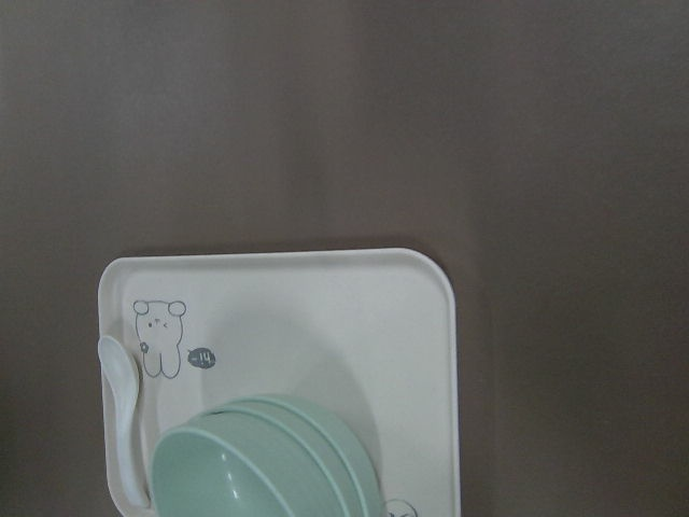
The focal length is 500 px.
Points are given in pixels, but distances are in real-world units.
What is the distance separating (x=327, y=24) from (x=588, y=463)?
1.042 feet

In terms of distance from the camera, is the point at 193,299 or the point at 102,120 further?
the point at 102,120

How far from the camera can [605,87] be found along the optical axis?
0.265 meters

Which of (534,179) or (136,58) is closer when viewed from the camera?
(534,179)

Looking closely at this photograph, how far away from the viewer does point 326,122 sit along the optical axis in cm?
34.4

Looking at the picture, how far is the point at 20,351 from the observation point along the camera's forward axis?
20.64 inches

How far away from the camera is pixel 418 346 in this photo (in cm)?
31.6

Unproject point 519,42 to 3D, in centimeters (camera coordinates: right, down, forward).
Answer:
(9.9, -12.3, 28.4)

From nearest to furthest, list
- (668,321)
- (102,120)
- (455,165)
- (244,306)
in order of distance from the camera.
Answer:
1. (668,321)
2. (455,165)
3. (244,306)
4. (102,120)

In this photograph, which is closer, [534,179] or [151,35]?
[534,179]

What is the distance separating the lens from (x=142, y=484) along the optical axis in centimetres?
43.2

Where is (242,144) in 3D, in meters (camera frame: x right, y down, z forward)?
(-0.078, -0.085, 0.379)

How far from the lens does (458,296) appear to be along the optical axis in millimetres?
306

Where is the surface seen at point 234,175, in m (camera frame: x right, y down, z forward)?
(-0.086, -0.063, 0.384)

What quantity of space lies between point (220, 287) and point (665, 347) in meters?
0.297

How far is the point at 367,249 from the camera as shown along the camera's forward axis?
0.333 meters

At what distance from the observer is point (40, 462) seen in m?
0.514

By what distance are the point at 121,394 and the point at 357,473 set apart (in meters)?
0.240

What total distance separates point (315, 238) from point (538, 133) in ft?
0.520

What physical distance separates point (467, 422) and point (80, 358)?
1.221 ft

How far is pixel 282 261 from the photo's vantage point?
1.181ft

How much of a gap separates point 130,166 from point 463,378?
330 mm

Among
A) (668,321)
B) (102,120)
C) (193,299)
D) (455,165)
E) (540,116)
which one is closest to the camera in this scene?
(668,321)
